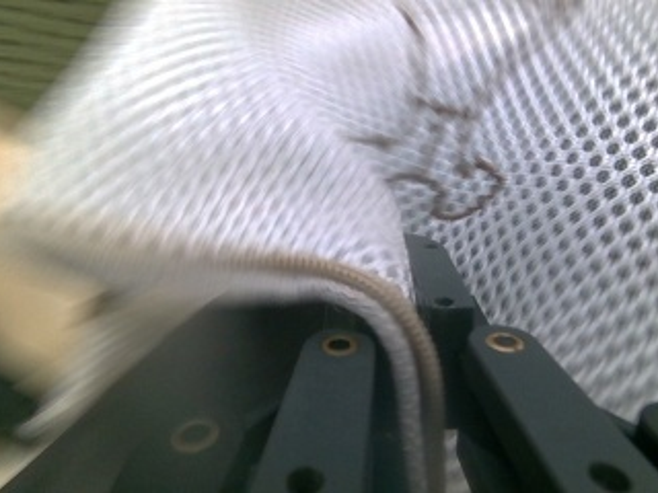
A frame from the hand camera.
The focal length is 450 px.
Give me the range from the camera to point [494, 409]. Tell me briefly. 6.1 cm, roughly.
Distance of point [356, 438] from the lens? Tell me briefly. 5.2 cm.
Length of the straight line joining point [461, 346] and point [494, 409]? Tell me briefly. About 1.6 cm.
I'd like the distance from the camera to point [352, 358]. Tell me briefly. Point [352, 358] sits about 6.8 cm away.
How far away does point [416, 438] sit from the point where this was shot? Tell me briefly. I'd say 7.5 cm.
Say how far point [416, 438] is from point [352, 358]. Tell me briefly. Somewhere around 2.1 cm.
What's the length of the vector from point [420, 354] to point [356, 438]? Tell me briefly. Best guess: 2.8 cm.
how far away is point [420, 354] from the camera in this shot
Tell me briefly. Its depth is about 7.7 cm.
